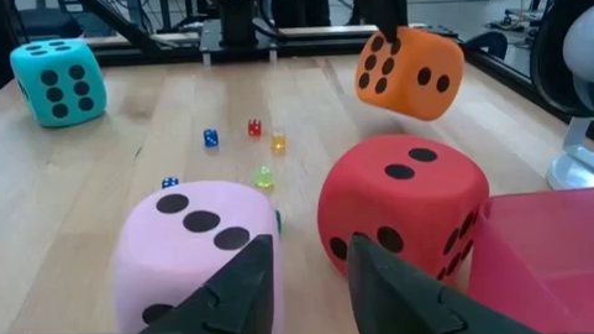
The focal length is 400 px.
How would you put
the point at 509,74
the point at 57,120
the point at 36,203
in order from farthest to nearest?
1. the point at 509,74
2. the point at 57,120
3. the point at 36,203

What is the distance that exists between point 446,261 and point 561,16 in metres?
0.220

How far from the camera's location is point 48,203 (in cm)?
33.3

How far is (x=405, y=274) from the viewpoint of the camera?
81 mm

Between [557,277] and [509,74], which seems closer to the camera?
[557,277]

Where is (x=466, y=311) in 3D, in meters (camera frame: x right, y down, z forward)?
(0.028, 0.024, 0.067)

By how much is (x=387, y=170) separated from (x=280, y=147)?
19.7 cm

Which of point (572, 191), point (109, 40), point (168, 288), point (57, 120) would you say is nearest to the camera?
point (168, 288)

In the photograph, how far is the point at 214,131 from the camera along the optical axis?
0.422 metres

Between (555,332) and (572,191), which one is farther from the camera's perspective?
(572,191)

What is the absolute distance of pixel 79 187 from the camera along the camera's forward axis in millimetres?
354

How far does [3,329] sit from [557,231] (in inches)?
13.39

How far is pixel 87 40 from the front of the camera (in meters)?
0.694

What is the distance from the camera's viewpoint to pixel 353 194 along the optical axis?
0.756 feet

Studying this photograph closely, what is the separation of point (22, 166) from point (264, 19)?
0.447 m

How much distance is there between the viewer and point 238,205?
20.8 cm

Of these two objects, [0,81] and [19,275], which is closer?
[19,275]

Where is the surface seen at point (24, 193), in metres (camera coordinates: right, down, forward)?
(-0.244, 0.023, 0.345)

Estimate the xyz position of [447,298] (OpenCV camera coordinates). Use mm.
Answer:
(26, 23, 70)

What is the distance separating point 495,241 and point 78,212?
307 mm

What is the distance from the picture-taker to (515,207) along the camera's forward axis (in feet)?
0.785

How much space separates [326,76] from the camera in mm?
604

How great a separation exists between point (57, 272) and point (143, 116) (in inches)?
10.02
